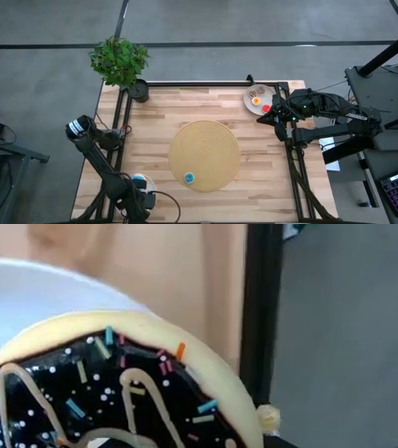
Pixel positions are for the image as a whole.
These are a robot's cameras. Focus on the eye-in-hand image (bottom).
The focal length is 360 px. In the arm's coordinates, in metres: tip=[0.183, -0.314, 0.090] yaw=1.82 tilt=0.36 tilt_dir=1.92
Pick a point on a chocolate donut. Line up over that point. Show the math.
Chocolate donut: pixel (103, 389)
Where the gripper would land: (200, 446)
Gap right in the image ≈ -0.030 m
Gap up in the image ≈ 0.026 m
Image right, in the arm's axes = (cos(yaw), sin(yaw)) = (cos(1.82), sin(1.82)) = (-0.247, 0.969)
Image up, in the arm's axes = (-sin(yaw), cos(yaw)) = (-0.969, -0.247)
Move = gap right × image right + gap up × image up = -0.030 × (-0.247, 0.969) + 0.026 × (-0.969, -0.247) = (-0.018, -0.035) m
New position = tip + move = (0.183, -0.314) + (-0.018, -0.035) = (0.165, -0.349) m
Length of the move = √((-0.018)² + (-0.035)²) = 0.039 m
Lined up already (within 0.02 m)? 0.039 ≥ 0.02, so no
